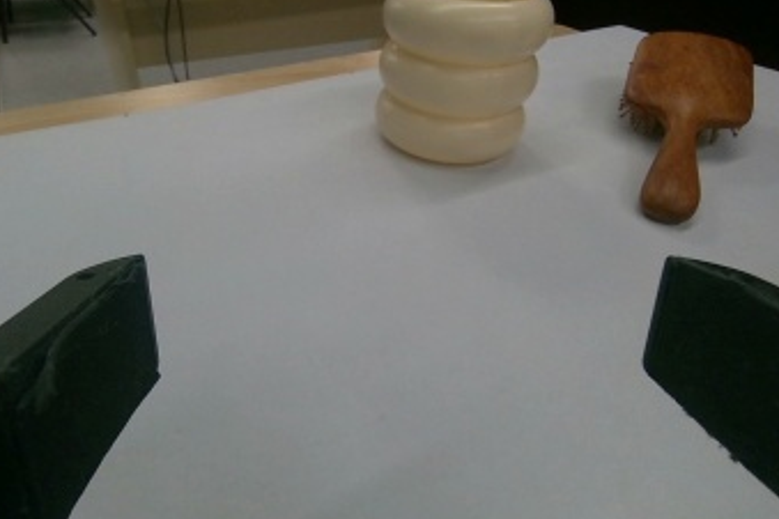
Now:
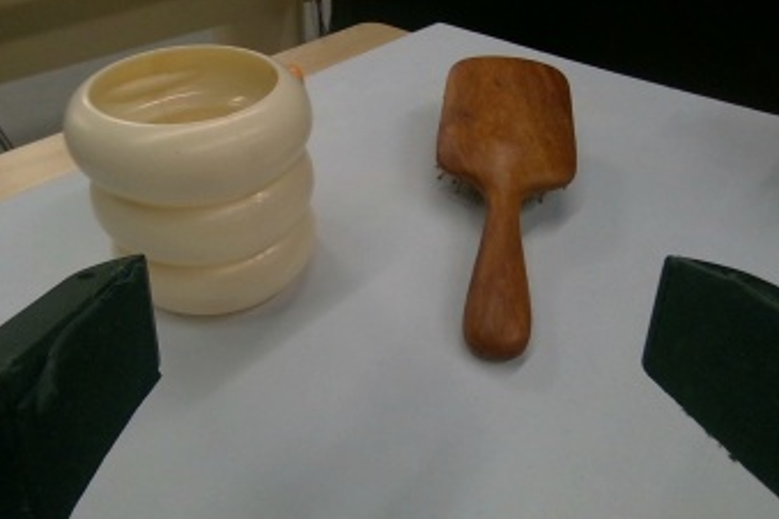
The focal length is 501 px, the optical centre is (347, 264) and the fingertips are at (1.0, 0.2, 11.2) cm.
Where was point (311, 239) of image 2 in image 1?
[518, 132]
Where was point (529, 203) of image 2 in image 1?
[703, 137]
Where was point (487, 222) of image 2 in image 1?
[665, 139]
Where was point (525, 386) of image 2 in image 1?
[689, 241]
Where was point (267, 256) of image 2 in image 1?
[489, 126]
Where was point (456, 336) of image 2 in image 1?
[632, 205]
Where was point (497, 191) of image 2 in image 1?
[678, 118]
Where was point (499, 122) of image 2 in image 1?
[685, 74]
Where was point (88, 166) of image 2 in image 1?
[397, 26]
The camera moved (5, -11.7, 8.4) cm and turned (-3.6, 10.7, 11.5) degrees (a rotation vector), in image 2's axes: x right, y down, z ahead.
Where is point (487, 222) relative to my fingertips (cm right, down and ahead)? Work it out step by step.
Same point in image 1: (665, 139)
Lens distortion: small
Without the rotation = (665, 139) rotated by (3.6, -10.7, -11.5) degrees = (521, 69)
Parallax in y = 69 - 222 = -153 px
Pixels from centre = 69 - 264 = -195 px
Depth = (focal length * move down - pixels from centre * move ahead) / parallax = (501 * (-11.7) - (-195) * 8.4) / (-153) = (-5861.7 - (-1638)) / (-153) = -4223.7 / (-153) = 27.6 cm
Right of the camera = (x - centre x) * depth / focal length = (487 - 347) * 27.6 / 501 = 7.7 cm
Down from the camera = (y - centre y) * depth / focal length = (222 - 264) * 27.6 / 501 = -2.3 cm
Offset = (right, down, depth) - fingertips = (7.7, -2.3, 27.6) - (1.0, 0.2, 11.2) = (6.7, -2.5, 16.4) cm
If I closed now, would that point be between the fingertips? no
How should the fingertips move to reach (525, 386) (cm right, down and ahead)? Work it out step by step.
Same point in image 1: (689, 241)
Lens distortion: small
Without the rotation = (689, 241) rotated by (3.6, -10.7, -11.5) degrees = (556, 160)
Parallax in y = 160 - 386 = -226 px
Pixels from centre = 160 - 264 = -104 px
Depth = (focal length * move down - pixels from centre * move ahead) / parallax = (501 * (-11.7) - (-104) * 8.4) / (-226) = (-5861.7 - (-873.6)) / (-226) = -4988.1 / (-226) = 22.1 cm
Right of the camera = (x - centre x) * depth / focal length = (525 - 347) * 22.1 / 501 = 7.9 cm
Down from the camera = (y - centre y) * depth / focal length = (386 - 264) * 22.1 / 501 = 5.4 cm
Offset = (right, down, depth) - fingertips = (7.9, 5.4, 22.1) - (1.0, 0.2, 11.2) = (6.9, 5.2, 10.9) cm
If I closed now, would that point be between the fingertips? no
